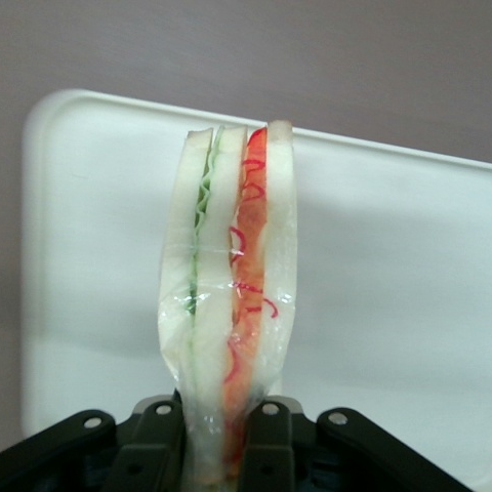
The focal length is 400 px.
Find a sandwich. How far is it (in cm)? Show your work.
Location: (230, 306)
Endpoints: (158, 299), (294, 310)
Apparent size = √((294 - 158)² + (310 - 299)²) = 136 px
Physical size ≈ 4.5 cm
Depth = focal length · physical size / apparent size = 400 · 4.5 / 136 = 13.2 cm
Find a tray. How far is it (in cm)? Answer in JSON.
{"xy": [417, 287], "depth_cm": 27.8}
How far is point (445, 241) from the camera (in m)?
0.269
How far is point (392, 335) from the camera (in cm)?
28.8
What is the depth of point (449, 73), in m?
0.240
